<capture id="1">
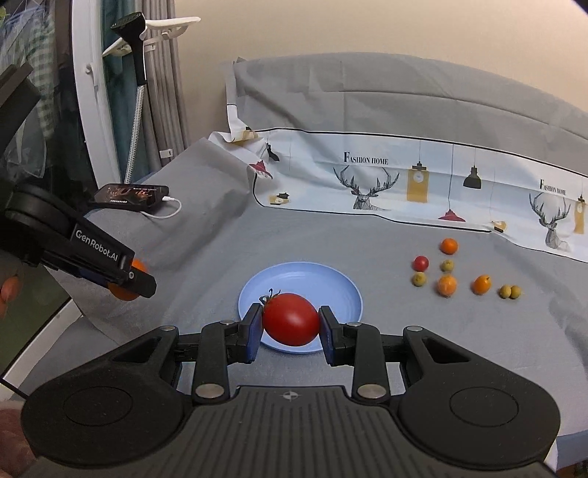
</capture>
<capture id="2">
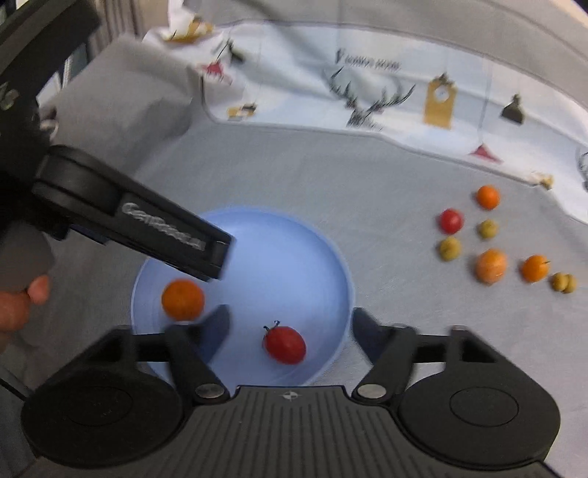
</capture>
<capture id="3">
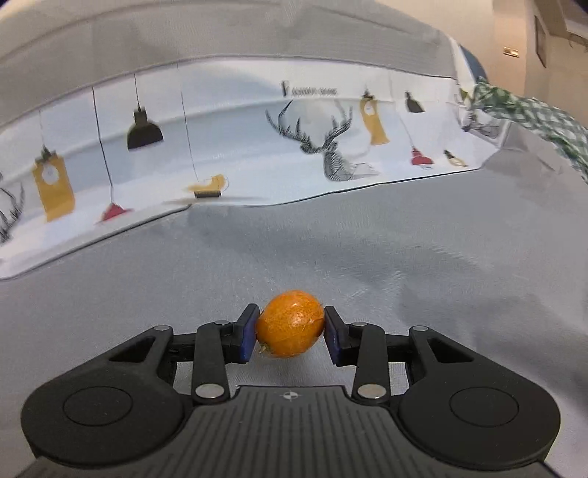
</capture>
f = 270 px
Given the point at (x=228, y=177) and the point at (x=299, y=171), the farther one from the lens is the point at (x=299, y=171).
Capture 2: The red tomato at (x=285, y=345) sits 19 centimetres from the camera.
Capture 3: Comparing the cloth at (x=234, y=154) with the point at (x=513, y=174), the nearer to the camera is the cloth at (x=234, y=154).
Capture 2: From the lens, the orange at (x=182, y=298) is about 21 centimetres away.
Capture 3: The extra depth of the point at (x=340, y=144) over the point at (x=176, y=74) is 16 centimetres.
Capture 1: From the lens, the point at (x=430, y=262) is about 52 centimetres away.
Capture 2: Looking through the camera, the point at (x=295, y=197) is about 34 centimetres away.
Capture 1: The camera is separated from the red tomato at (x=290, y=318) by 12 centimetres.
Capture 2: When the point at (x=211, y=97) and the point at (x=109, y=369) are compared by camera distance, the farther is the point at (x=211, y=97).
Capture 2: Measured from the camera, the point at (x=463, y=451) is 3 centimetres away.
